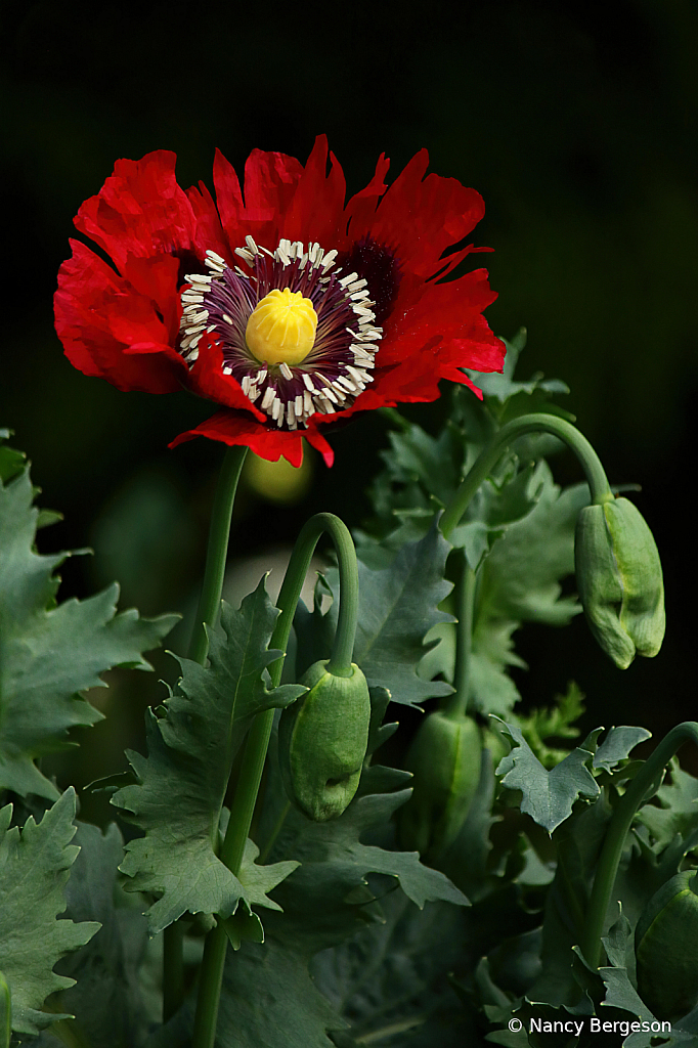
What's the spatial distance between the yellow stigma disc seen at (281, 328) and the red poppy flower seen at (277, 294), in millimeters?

7 mm

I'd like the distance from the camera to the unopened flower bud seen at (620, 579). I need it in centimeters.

34.9 cm

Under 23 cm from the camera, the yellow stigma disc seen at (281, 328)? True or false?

False

